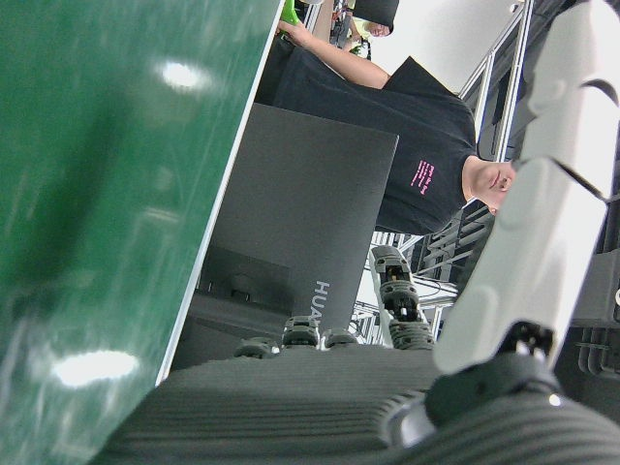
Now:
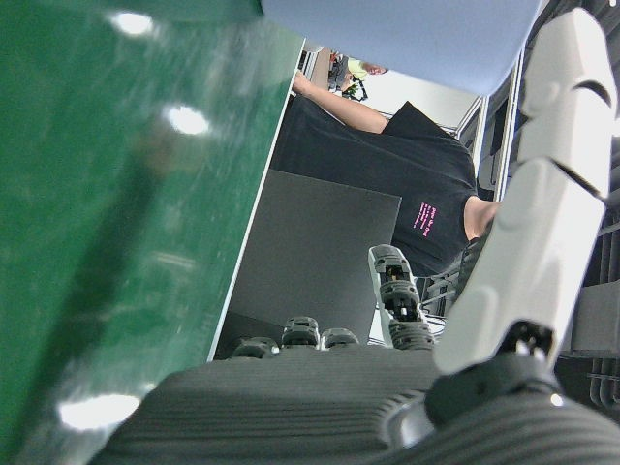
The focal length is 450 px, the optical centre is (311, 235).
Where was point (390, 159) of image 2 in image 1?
[390, 115]
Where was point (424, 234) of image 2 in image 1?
[422, 192]
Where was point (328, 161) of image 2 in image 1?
[327, 115]
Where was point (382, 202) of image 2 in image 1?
[378, 140]
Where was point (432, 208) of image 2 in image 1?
[431, 166]
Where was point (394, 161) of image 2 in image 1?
[394, 117]
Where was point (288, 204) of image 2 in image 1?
[283, 141]
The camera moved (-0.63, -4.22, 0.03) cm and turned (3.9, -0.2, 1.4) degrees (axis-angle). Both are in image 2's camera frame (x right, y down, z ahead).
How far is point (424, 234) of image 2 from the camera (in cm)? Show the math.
Match in image 1: (422, 192)
Lens distortion: small
With the camera's turn undone = (422, 192) rotated by (-3.9, 0.2, -1.4) degrees = (422, 220)
Parallax in y = 220 - 234 = -14 px
Pixels from centre = 220 - 235 = -15 px
Depth = (focal length * move down - pixels from centre * move ahead) / parallax = (450 * (-4.22) - (-15) * 0.03) / (-14) = (-1899 - (-0.45)) / (-14) = -1898.55 / (-14) = 135.6 cm
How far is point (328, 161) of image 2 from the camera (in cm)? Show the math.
Match in image 1: (327, 115)
Lens distortion: small
With the camera's turn undone = (327, 115) rotated by (-3.9, 0.2, -1.4) degrees = (326, 147)
Parallax in y = 147 - 161 = -14 px
Pixels from centre = 147 - 235 = -88 px
Depth = (focal length * move down - pixels from centre * move ahead) / parallax = (450 * (-4.22) - (-88) * 0.03) / (-14) = (-1899 - (-2.64)) / (-14) = -1896.36 / (-14) = 135.5 cm
